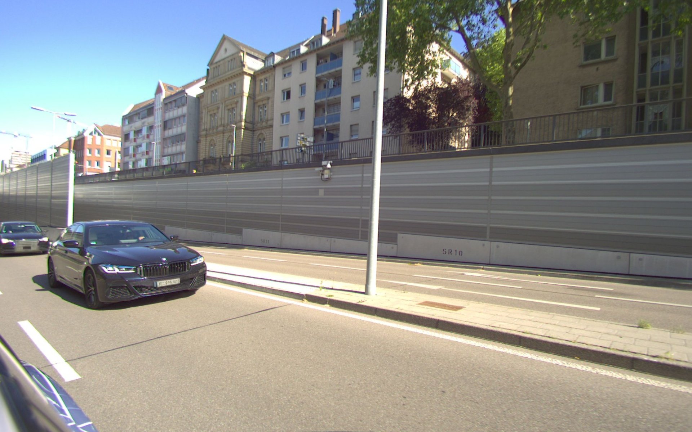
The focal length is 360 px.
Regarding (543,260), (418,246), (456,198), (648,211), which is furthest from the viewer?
(418,246)

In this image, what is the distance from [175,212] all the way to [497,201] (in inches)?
1030

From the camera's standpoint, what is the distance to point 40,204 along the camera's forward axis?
2535cm

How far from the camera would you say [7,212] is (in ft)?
121

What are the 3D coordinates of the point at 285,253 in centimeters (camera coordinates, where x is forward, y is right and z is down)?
(1971, -301, 205)

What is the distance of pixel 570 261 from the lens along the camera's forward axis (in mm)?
11446

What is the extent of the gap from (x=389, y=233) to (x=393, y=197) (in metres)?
1.54

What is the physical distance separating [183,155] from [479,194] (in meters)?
54.4

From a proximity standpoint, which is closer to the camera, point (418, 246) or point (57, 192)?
point (418, 246)

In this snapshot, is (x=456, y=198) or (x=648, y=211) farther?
(x=456, y=198)

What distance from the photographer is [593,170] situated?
1115 cm

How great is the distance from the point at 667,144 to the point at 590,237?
316cm

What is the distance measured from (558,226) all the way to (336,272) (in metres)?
7.44

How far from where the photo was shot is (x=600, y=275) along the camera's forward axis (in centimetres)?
1053

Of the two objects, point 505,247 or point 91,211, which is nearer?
point 505,247

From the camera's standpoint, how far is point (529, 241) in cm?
1231

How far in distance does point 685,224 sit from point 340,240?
492 inches

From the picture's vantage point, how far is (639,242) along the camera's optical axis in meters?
10.4

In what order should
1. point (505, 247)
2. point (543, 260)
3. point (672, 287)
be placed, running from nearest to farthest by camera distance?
point (672, 287) → point (543, 260) → point (505, 247)

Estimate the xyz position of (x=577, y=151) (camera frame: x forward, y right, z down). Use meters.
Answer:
(11.43, 7.52, -1.98)

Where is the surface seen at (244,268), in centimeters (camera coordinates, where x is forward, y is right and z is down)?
(1146, -307, 167)

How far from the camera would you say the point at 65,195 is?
20.6 m

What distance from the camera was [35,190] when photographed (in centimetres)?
2691
